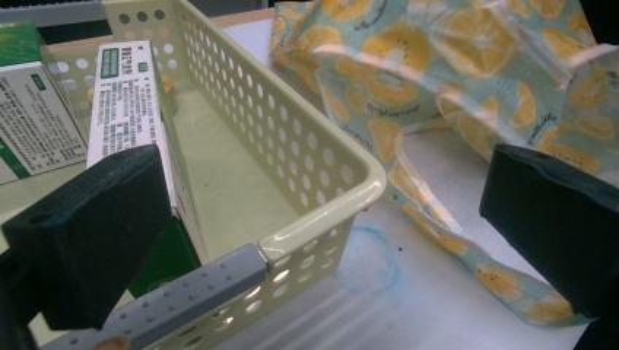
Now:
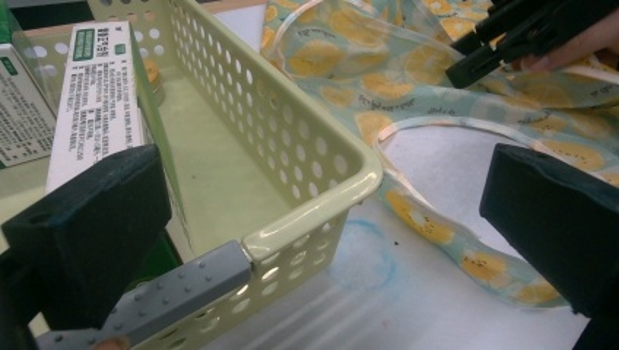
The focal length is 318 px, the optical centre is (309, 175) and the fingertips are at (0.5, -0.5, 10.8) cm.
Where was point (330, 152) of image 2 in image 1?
[337, 162]
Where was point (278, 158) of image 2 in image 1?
[287, 167]
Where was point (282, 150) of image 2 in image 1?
[291, 160]
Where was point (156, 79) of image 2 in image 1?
[170, 91]
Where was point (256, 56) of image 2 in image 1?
[266, 70]
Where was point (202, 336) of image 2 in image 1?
[217, 334]
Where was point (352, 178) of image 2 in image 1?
[358, 186]
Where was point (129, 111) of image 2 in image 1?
[153, 125]
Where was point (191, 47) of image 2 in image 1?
[204, 61]
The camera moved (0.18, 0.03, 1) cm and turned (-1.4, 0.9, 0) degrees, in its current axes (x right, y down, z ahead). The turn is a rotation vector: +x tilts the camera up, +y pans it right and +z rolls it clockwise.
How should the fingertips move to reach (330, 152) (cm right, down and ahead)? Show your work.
Match in image 1: (337, 162)
Lens distortion: small
Corrected for the turn = (337, 162) rotated by (1.4, -0.9, 0) degrees = (332, 154)
Shift in x = 332 - 330 = 2 px, too small to triangulate
Depth ~ 14.9 cm
Right of the camera = (x - centre x) * depth / focal length = (330 - 309) * 14.9 / 318 = 1.0 cm
Down from the camera = (y - centre y) * depth / focal length = (152 - 175) * 14.9 / 318 = -1.1 cm
From the fingertips = (right, down, depth) - fingertips = (1.0, -1.1, 14.9) - (0.5, -0.5, 10.8) = (0.5, -0.6, 4.1) cm
Would the fingertips close on that exact spot? no
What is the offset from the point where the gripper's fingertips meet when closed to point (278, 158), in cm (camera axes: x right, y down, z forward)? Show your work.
Match in image 1: (287, 167)
Lens distortion: small
Corrected for the turn = (287, 167) rotated by (1.4, -0.9, 0) degrees = (282, 159)
Shift in x = 282 - 278 = 4 px, too small to triangulate
Depth ~ 19.8 cm
Right of the camera = (x - centre x) * depth / focal length = (278 - 309) * 19.8 / 318 = -1.9 cm
Down from the camera = (y - centre y) * depth / focal length = (158 - 175) * 19.8 / 318 = -1.1 cm
From the fingertips = (right, down, depth) - fingertips = (-1.9, -1.1, 19.8) - (0.5, -0.5, 10.8) = (-2.4, -0.6, 9.0) cm
Would the fingertips close on that exact spot? no
